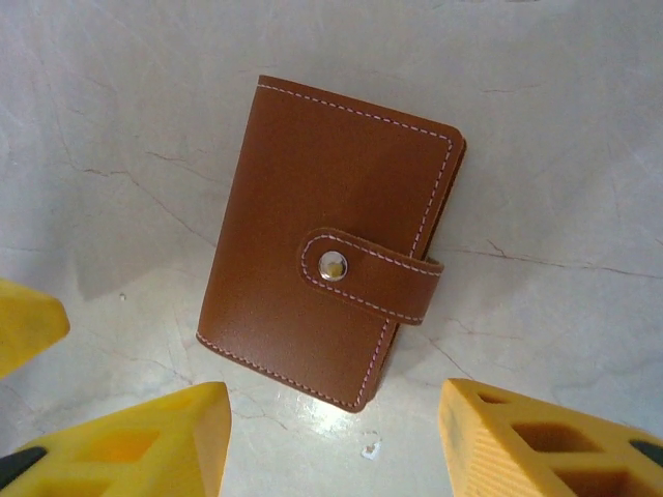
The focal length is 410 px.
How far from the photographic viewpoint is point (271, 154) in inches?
5.57

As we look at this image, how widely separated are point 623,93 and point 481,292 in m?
0.07

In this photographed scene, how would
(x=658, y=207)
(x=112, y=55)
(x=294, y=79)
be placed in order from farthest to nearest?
(x=112, y=55) > (x=294, y=79) > (x=658, y=207)

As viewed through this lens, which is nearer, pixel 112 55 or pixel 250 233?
pixel 250 233

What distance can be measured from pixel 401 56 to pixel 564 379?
0.401ft

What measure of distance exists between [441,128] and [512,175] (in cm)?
2.9

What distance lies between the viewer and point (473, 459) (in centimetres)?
7.3

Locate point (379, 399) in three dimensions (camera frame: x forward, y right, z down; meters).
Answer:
(0.159, 0.021, 0.058)

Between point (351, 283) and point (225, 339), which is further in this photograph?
point (225, 339)

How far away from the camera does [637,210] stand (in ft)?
0.40

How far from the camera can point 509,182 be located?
0.436 feet

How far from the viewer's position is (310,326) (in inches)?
5.74

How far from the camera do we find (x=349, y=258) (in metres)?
0.13

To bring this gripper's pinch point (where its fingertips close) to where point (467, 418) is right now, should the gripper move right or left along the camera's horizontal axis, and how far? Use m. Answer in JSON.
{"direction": "right", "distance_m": 0.025}

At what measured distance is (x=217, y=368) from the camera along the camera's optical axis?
0.18m

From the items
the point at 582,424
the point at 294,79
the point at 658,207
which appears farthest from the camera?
the point at 294,79

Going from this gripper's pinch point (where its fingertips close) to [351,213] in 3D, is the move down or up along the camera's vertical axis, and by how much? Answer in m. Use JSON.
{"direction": "up", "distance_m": 0.047}

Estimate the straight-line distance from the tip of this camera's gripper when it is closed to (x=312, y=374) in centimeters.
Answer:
5.8

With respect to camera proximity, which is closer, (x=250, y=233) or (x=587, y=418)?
(x=587, y=418)

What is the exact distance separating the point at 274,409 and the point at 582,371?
0.12m

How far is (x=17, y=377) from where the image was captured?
239 millimetres

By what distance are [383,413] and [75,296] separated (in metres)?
0.17

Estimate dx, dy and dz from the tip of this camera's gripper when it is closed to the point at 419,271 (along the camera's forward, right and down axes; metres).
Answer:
(0.036, 0.028, -0.028)

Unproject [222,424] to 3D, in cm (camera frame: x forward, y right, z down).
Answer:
(8.9, -2.3, 3.8)

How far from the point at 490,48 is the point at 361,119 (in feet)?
0.16

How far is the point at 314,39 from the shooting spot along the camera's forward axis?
0.15m

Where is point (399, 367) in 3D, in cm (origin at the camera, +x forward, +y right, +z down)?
(15.4, 2.7, 4.4)
